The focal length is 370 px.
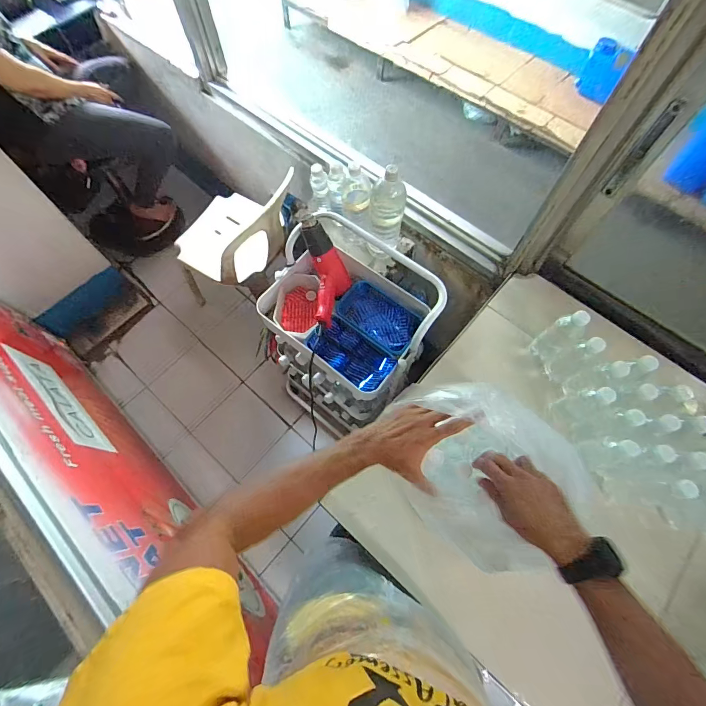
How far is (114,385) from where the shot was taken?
5.392ft

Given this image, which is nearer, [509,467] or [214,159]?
[509,467]

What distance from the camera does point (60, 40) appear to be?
1.516 metres

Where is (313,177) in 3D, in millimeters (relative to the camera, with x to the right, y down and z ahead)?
(-111, -489, 1030)

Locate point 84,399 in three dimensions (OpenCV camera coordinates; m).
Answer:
(-0.904, 0.156, 1.245)

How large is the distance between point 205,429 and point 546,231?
141.6 centimetres

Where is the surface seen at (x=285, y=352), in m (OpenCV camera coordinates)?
(-0.222, -0.002, 1.218)

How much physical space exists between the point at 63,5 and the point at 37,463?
6.318 feet

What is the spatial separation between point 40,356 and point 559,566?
1523mm

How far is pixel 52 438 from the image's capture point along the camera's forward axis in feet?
2.874

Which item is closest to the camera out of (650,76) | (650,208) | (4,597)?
(650,76)

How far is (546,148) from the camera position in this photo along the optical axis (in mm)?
2211

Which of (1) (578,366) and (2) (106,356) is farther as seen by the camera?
(2) (106,356)

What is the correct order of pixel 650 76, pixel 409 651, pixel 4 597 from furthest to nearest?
1. pixel 4 597
2. pixel 650 76
3. pixel 409 651

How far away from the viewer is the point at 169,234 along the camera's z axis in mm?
1993

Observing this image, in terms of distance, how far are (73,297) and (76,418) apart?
736 mm

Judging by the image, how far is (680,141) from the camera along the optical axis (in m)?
2.029

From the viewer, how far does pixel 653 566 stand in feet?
2.568

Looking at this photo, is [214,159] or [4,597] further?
[214,159]

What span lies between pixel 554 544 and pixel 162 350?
173.6 cm

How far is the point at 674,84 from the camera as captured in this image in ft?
1.757

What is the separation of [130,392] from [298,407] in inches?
29.04

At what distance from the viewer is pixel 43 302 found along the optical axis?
1.475 metres
